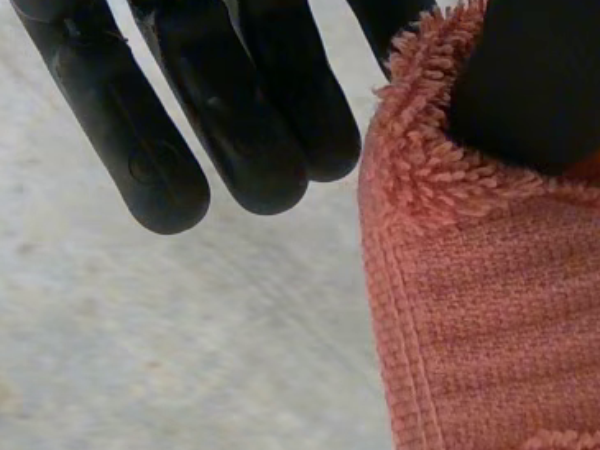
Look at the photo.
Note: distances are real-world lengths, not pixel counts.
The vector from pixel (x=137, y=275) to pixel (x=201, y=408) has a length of 14.8 centimetres.
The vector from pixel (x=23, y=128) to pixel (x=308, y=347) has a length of 37.3 centimetres.
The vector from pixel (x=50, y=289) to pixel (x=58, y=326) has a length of 3.7 centimetres.
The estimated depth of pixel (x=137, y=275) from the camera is 66.7 centimetres.
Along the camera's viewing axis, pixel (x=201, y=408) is 64.4 centimetres out.
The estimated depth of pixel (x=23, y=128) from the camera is 68.4 centimetres.
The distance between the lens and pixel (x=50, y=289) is 64.6 centimetres.
